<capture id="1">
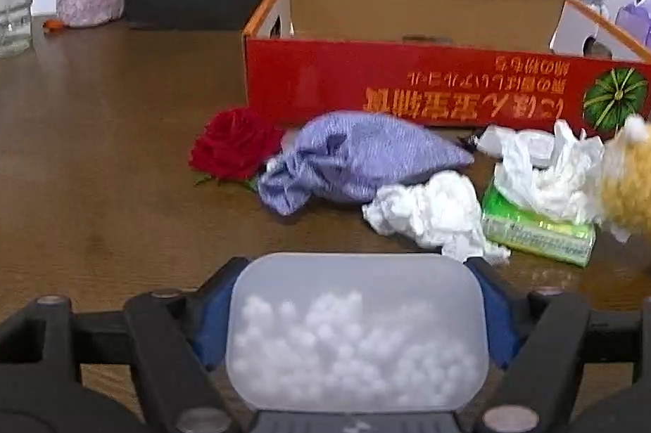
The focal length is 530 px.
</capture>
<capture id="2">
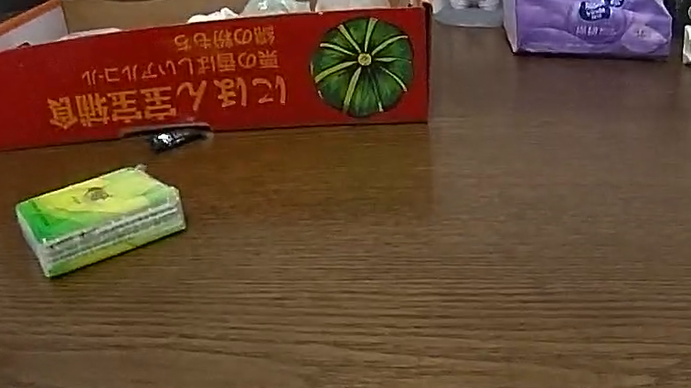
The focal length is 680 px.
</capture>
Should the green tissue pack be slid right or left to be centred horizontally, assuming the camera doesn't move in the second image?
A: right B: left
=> A
